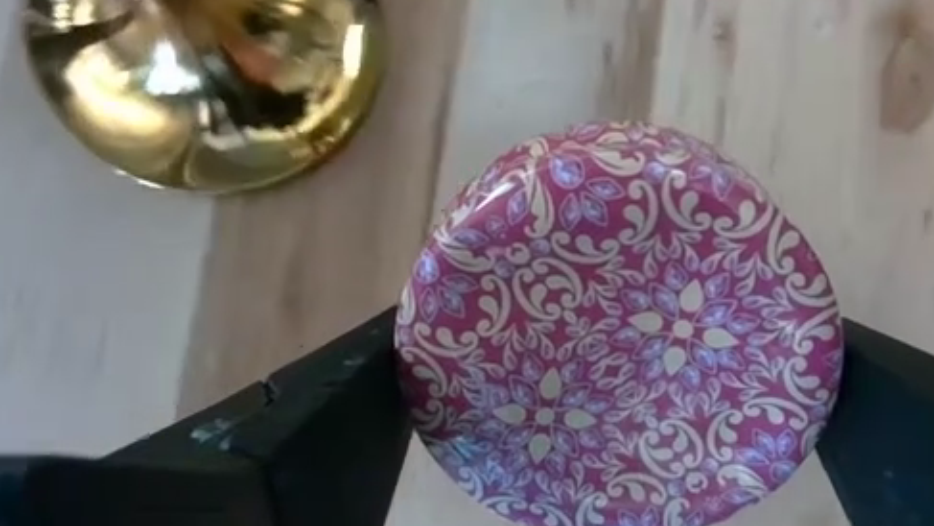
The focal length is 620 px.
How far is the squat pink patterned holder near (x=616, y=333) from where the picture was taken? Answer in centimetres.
Roughly 8.3 cm
